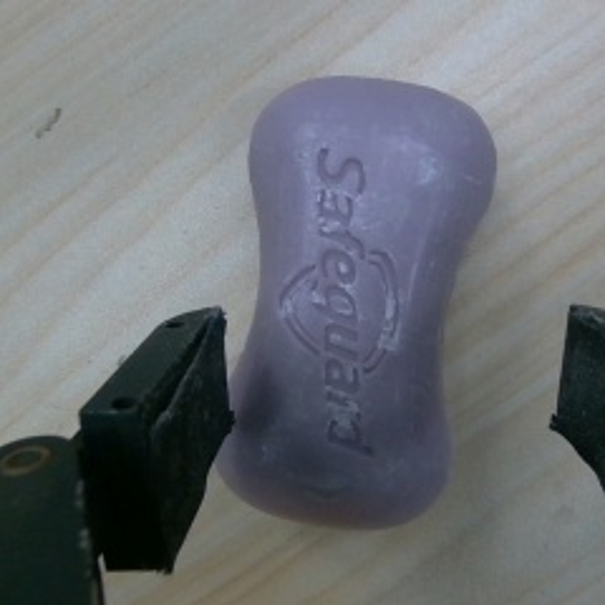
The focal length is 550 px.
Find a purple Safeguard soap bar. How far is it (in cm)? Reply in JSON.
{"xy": [374, 157], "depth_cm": 10.5}
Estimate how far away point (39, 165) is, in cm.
13.7
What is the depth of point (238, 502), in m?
0.14
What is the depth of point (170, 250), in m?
0.14
